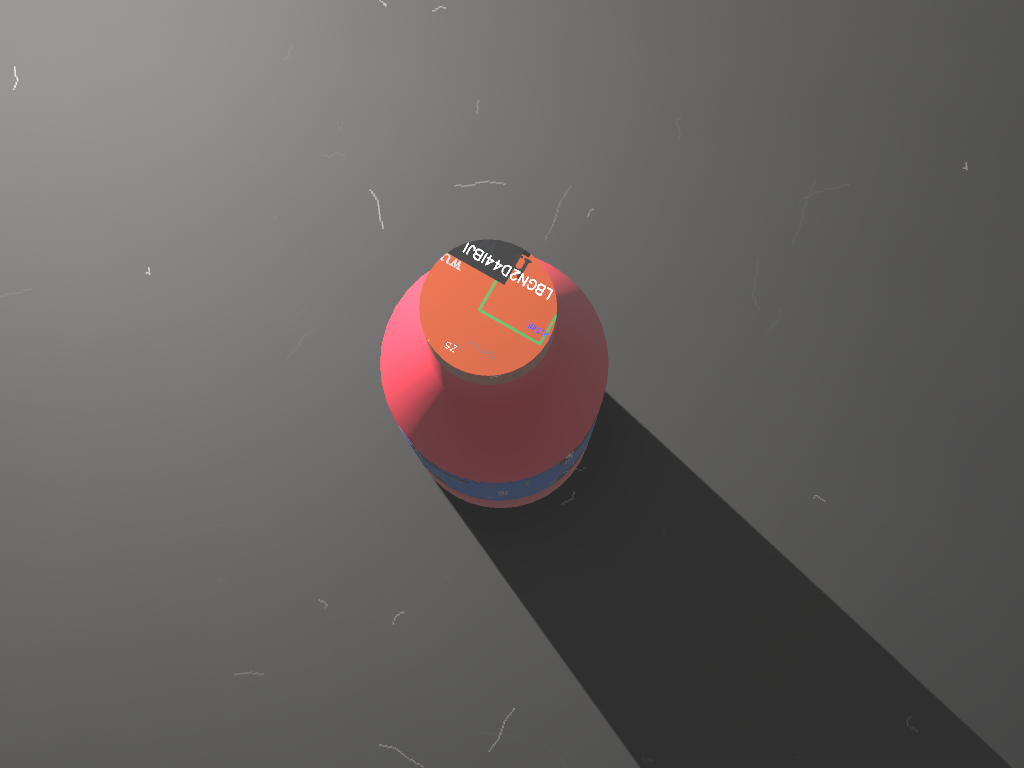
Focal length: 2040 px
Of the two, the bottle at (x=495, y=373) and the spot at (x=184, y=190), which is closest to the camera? bottle at (x=495, y=373)
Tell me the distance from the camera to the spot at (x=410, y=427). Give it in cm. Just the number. 52.7
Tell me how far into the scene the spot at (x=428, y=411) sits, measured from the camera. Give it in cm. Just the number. 51.2
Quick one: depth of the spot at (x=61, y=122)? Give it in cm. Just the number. 68.5
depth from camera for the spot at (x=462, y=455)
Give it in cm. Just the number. 52.3
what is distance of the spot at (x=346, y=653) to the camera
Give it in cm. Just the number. 66.3
